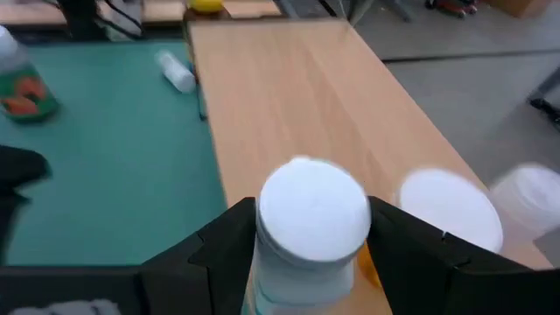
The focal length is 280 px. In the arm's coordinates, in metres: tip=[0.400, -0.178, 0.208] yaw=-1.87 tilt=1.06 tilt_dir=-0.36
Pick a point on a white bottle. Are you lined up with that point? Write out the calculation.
White bottle: pixel (313, 217)
Where the gripper would land if it went straight down: (308, 208)
Offset right in the picture ≈ -0.001 m
Offset up in the picture ≈ -0.011 m
Picture right, in the arm's axes = (cos(yaw), sin(yaw)) = (cos(-1.87), sin(-1.87)) = (-0.295, -0.956)
Picture up, in the arm's axes = (-sin(yaw), cos(yaw)) = (0.956, -0.295)
Move = offset right × picture right + offset up × picture up = -0.001 × (-0.295, -0.956) + (-0.011) × (0.956, -0.295) = (-0.010, 0.004) m
Target = tip + move = (0.400, -0.178) + (-0.010, 0.004) = (0.390, -0.174) m
Distance to move = √((-0.010)² + 0.004²) = 0.011 m
Lined up (within 0.02 m)? 0.011 < 0.02, so yes
